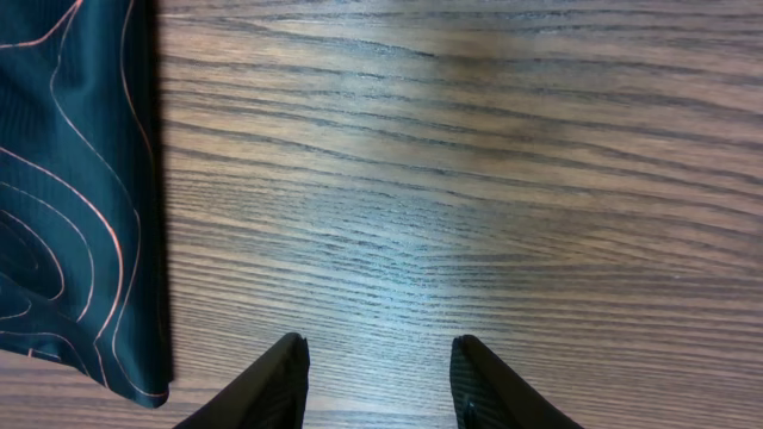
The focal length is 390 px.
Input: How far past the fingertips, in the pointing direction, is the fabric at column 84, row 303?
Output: 5.9 cm
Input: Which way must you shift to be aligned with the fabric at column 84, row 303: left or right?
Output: left
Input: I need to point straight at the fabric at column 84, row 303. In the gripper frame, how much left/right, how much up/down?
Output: 12.5 cm to the left / 3.1 cm down
